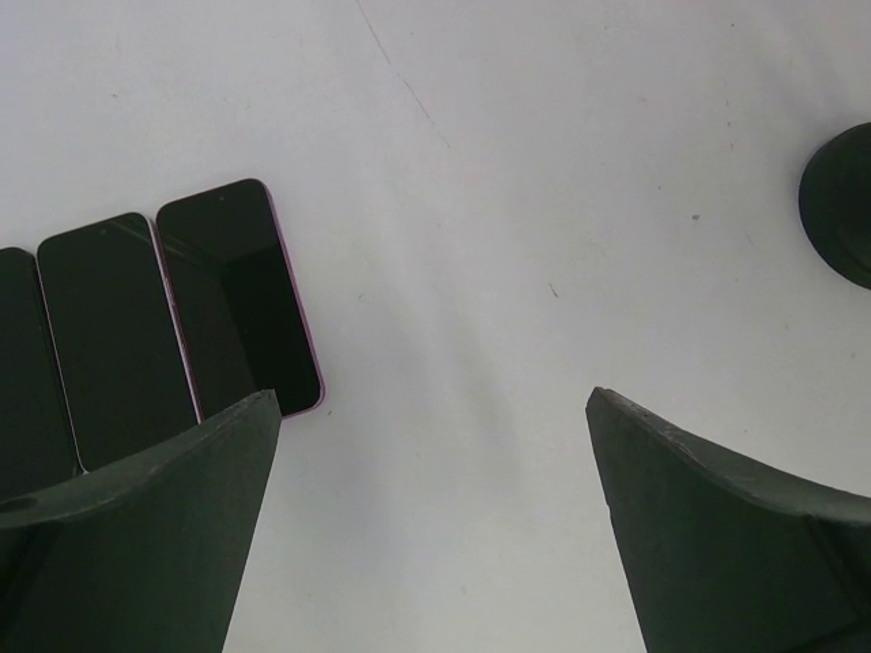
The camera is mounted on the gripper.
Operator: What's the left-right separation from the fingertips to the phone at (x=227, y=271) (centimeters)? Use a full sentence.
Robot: Measured left/right from the fingertips, the phone at (x=227, y=271) sits 12.7 cm left.
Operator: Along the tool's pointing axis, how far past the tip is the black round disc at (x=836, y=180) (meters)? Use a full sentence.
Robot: Along where the gripper points, the separation between its tips and the black round disc at (x=836, y=180) is 0.203 m.
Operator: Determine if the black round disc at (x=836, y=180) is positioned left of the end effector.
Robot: no
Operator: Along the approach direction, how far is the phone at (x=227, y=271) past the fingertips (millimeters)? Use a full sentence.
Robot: In the gripper's forward direction, the gap from the tips to the phone at (x=227, y=271) measures 154 mm.
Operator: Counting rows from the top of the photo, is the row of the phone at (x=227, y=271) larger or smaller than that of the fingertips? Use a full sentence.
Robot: The row number is smaller for the phone at (x=227, y=271).
